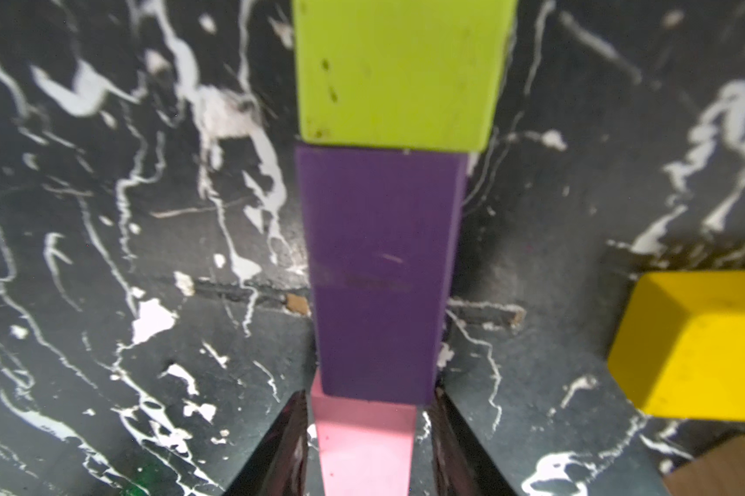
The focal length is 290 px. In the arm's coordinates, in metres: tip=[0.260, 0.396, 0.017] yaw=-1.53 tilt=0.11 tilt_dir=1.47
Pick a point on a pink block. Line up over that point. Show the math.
Pink block: at (364, 431)
Where the gripper would land: (373, 405)
Offset right in the picture ≈ -0.001 m
Offset up in the picture ≈ 0.006 m, ignoring height (the point only appears below the landing spot because of the viewpoint)
Picture right, in the arm's axes = (cos(yaw), sin(yaw)) = (cos(-1.53), sin(-1.53)) = (0.041, -0.999)
Picture up, in the arm's axes = (-sin(yaw), cos(yaw)) = (0.999, 0.041)
Move = offset right × picture right + offset up × picture up = -0.001 × (0.041, -0.999) + 0.006 × (0.999, 0.041) = (0.006, 0.001) m
Goal = tip + move = (0.260, 0.396) + (0.006, 0.001) = (0.266, 0.397) m
Length of the move = √(0.006² + 0.001²) = 0.006 m
Lined up to begin with (within 0.02 m)? 0.006 < 0.02, so yes
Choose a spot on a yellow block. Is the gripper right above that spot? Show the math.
Yellow block: at (706, 348)
Where the gripper would land: (373, 405)
Offset right in the picture ≈ 0.069 m
Offset up in the picture ≈ 0.043 m
Picture right, in the arm's axes = (cos(yaw), sin(yaw)) = (cos(-1.53), sin(-1.53)) = (0.041, -0.999)
Picture up, in the arm's axes = (-sin(yaw), cos(yaw)) = (0.999, 0.041)
Move = offset right × picture right + offset up × picture up = 0.069 × (0.041, -0.999) + 0.043 × (0.999, 0.041) = (0.046, -0.067) m
Goal = tip + move = (0.260, 0.396) + (0.046, -0.067) = (0.306, 0.329) m
Length of the move = √(0.046² + (-0.067)²) = 0.081 m
Lined up (within 0.02 m)? 0.081 ≥ 0.02, so no
